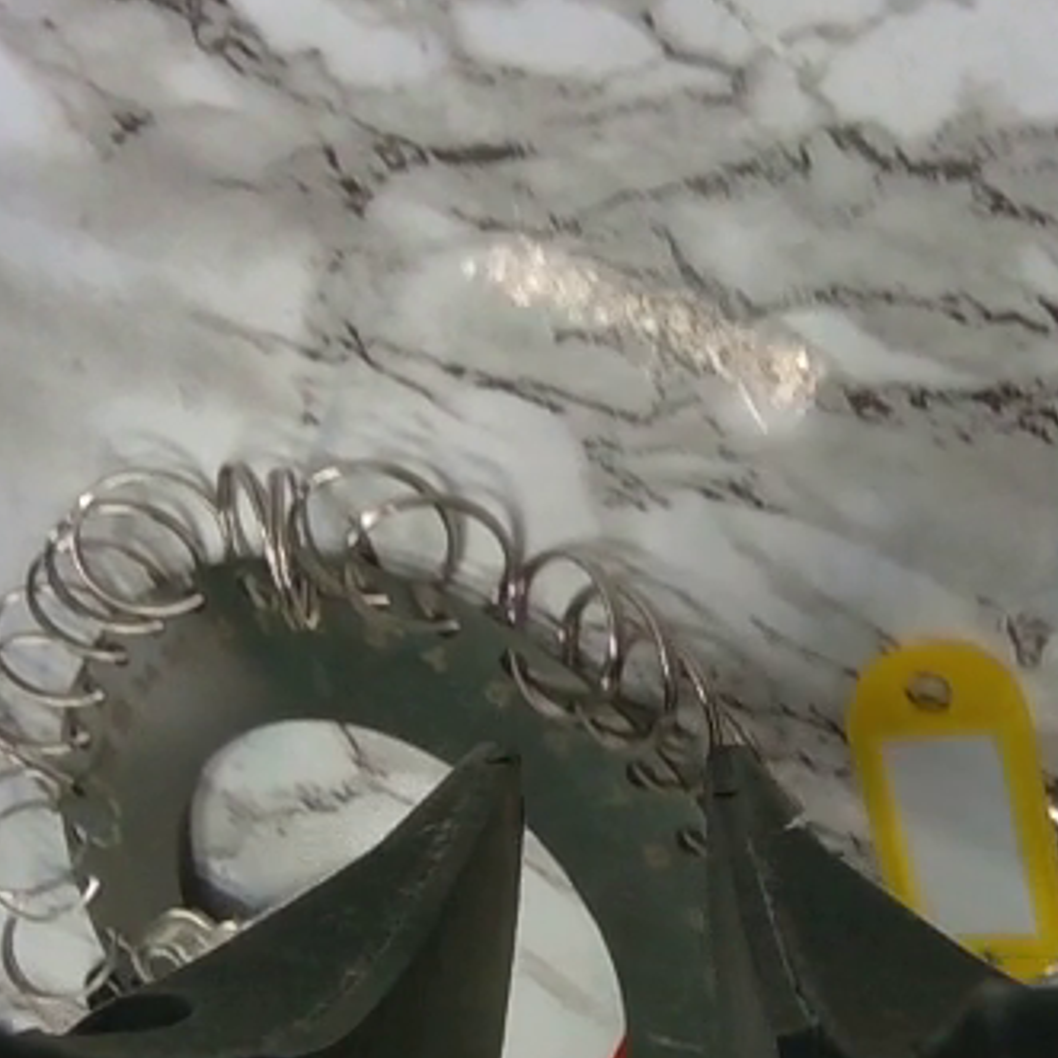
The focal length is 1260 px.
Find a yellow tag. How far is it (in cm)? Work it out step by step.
Location: (941, 727)
Edges: (873, 833), (1045, 794)
Apparent size = sqrt((1045 - 873)^2 + (833 - 794)^2) = 176 px
True size ≈ 2.2 cm
Depth = focal length * true size / apparent size = 1260 * 2.2 / 176 = 15.8 cm
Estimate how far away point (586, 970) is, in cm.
19.9
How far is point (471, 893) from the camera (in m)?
0.11
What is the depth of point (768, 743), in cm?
16.6
